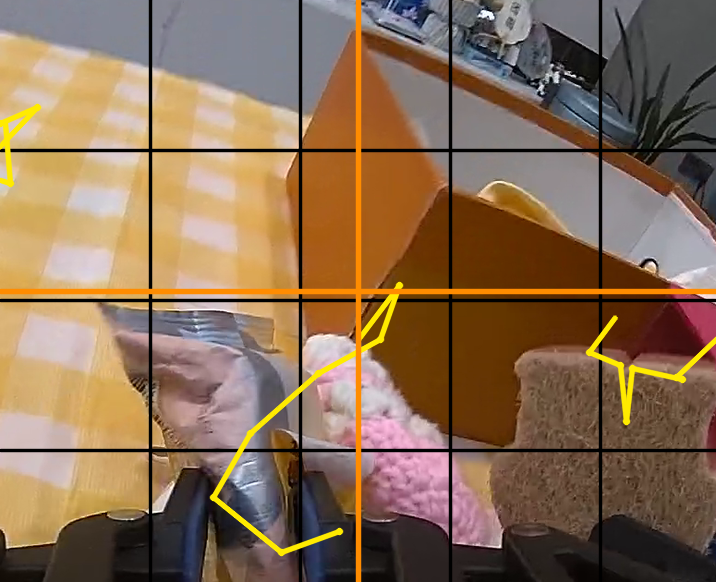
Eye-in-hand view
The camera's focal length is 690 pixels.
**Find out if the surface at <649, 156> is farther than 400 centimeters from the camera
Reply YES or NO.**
NO

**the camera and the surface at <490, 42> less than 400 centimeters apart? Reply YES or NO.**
YES

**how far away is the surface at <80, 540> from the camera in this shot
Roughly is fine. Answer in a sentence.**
The z-distance from the camera to the surface at <80, 540> is 9 centimeters.

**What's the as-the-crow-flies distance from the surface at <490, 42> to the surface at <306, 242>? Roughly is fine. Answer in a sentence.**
The Euclidean distance from the surface at <490, 42> to the surface at <306, 242> measures 172 centimeters.

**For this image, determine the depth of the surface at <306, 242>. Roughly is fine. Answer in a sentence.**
The surface at <306, 242> lies at roughly 39 centimeters from the camera.

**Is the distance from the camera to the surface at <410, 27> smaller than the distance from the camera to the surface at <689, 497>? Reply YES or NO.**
NO

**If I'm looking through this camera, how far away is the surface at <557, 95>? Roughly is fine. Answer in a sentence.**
In camera coordinates, the surface at <557, 95> has a depth of 177 centimeters.

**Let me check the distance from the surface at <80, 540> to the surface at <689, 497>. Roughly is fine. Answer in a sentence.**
Measured point to point, the surface at <80, 540> and the surface at <689, 497> are 17 centimeters apart.

